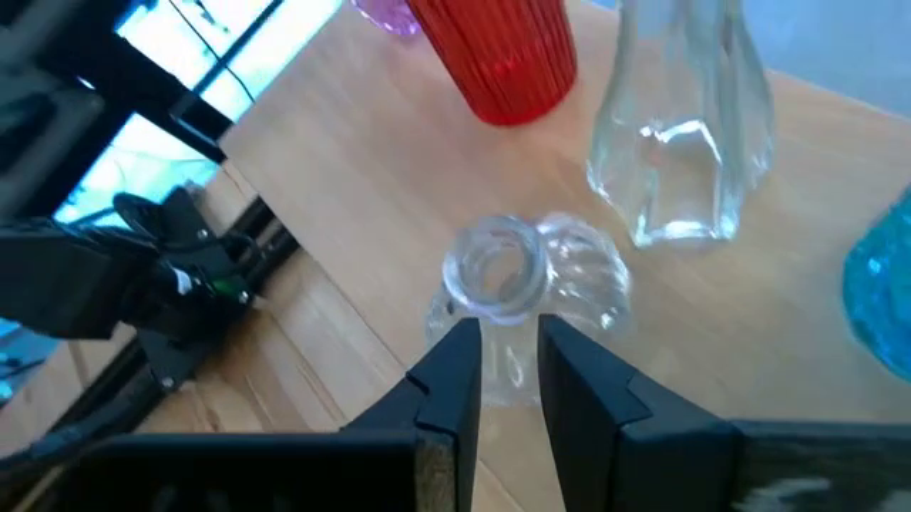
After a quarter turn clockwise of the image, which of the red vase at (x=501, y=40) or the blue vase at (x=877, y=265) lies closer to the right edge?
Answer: The red vase.
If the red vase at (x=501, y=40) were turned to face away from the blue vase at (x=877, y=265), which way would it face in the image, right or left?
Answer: Left.
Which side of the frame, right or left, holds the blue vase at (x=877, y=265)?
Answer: Right.
